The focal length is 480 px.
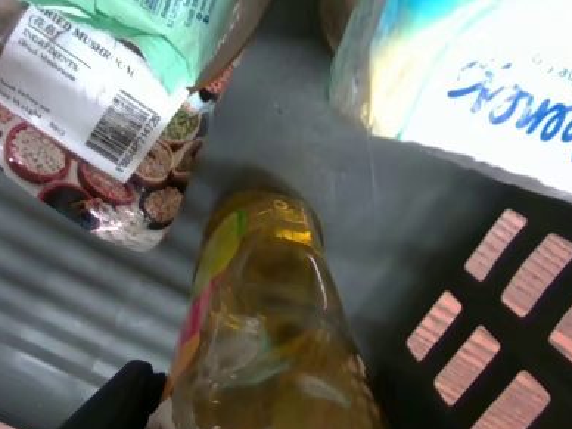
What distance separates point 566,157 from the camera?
7.0cm

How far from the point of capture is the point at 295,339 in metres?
0.090

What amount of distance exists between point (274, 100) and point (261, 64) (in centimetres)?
1.4

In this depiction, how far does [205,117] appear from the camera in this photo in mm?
156

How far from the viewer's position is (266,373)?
0.264ft

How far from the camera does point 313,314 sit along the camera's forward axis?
100mm

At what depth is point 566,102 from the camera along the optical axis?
0.067m

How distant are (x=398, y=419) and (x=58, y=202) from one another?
134mm

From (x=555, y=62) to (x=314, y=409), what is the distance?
60 millimetres

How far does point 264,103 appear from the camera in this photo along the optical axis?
17.5 cm

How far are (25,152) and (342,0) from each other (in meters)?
0.113

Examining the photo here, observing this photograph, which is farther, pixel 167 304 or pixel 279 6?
pixel 167 304

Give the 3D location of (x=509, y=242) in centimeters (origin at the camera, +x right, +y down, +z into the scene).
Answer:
(7.5, 0.9, 16.5)

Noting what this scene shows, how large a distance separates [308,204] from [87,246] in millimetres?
89

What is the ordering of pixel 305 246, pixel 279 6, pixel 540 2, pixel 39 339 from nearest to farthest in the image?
pixel 540 2, pixel 305 246, pixel 279 6, pixel 39 339

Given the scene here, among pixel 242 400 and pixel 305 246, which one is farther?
pixel 305 246

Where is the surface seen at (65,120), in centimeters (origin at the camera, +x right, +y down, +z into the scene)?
(-6.8, -2.9, 14.3)

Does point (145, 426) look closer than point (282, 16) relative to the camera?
Yes

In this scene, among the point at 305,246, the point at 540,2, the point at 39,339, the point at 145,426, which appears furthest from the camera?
the point at 39,339

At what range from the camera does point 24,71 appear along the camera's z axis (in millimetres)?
135

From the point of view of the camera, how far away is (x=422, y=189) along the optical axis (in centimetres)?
18.8

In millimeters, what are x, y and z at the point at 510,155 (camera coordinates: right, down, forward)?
(32, -8, 70)

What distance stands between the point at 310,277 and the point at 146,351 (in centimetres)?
11.6
